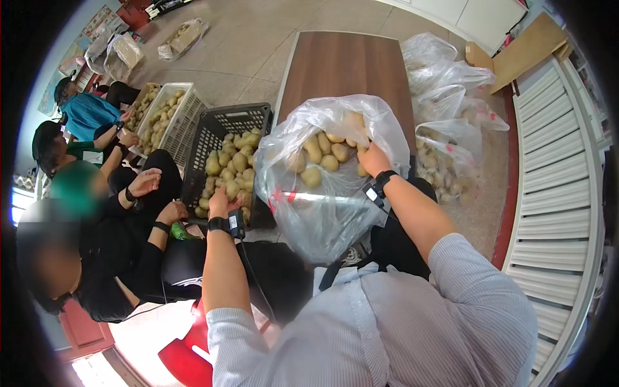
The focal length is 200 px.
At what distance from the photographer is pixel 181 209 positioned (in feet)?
2.10

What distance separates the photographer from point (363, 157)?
22.50 inches

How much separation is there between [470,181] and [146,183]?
1.39 meters

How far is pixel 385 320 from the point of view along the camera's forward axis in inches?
9.01

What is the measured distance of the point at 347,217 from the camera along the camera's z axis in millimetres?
622

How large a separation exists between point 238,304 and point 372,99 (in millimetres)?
564

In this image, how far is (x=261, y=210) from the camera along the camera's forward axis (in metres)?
0.94

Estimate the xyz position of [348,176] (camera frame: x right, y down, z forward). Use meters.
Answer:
(0.105, -0.066, 0.647)

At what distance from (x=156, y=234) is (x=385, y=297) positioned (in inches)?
27.59

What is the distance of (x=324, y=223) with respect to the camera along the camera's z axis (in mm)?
622

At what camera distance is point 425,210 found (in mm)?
364

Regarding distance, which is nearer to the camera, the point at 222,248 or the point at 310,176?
the point at 222,248

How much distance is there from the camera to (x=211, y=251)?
1.245 ft

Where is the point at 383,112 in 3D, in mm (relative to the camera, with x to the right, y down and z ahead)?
(173, -216, 458)

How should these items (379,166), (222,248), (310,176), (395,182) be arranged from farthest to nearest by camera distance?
(310,176), (379,166), (395,182), (222,248)

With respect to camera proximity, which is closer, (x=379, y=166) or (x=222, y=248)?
(x=222, y=248)

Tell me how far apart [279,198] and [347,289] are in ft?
1.20

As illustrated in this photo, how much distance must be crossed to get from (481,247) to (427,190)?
826 millimetres

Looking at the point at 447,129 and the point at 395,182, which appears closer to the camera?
the point at 395,182

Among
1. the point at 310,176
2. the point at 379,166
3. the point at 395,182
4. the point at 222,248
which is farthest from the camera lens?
the point at 310,176

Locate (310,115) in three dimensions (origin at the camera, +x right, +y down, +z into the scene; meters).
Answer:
(-0.016, -0.200, 0.462)

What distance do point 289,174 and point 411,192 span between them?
369 millimetres

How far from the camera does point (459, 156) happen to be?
654 millimetres
